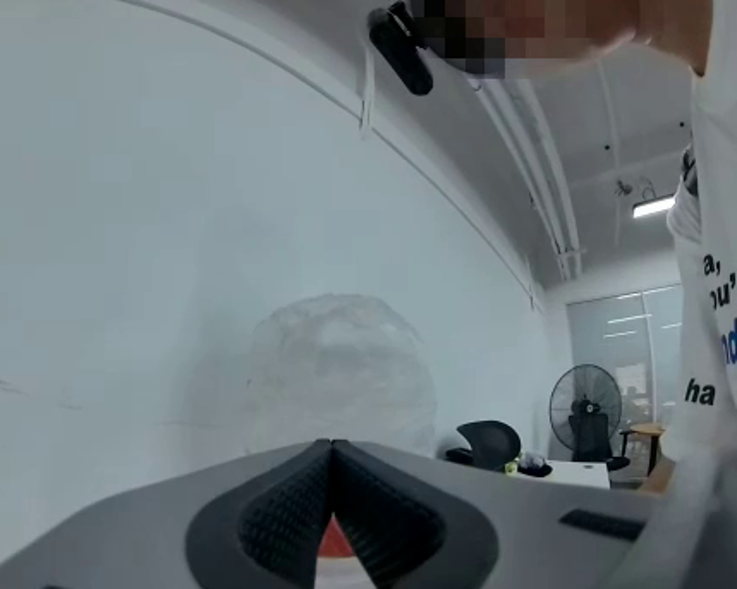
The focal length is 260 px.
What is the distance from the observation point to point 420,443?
29.1 centimetres

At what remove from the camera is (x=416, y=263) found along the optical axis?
88.9 cm

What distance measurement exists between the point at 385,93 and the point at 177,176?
1.16 metres

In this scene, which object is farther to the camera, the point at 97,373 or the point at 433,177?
the point at 433,177

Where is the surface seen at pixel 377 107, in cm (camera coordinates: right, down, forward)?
(5.8, -79.4, 99.0)

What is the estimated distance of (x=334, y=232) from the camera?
624 millimetres

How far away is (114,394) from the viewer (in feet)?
0.77

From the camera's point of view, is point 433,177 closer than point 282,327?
No

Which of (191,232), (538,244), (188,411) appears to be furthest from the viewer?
(538,244)

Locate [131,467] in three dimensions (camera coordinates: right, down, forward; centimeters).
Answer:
(-31.9, 23.8, 21.9)

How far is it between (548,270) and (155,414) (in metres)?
4.67

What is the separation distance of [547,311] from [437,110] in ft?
11.13

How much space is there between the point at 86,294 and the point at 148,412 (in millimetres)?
194

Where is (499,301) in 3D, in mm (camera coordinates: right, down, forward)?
(830, 35, 1599)

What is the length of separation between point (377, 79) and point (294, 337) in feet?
4.61

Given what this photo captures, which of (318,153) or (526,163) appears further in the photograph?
(526,163)

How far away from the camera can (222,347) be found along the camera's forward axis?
370mm

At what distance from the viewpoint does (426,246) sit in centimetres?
97.5

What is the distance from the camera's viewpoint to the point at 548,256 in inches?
139.36

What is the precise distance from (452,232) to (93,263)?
4.143 ft

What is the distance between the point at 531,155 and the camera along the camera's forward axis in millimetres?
1571

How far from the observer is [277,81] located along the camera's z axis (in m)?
0.60

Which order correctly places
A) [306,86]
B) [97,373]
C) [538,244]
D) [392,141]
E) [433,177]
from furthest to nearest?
[538,244]
[433,177]
[392,141]
[306,86]
[97,373]
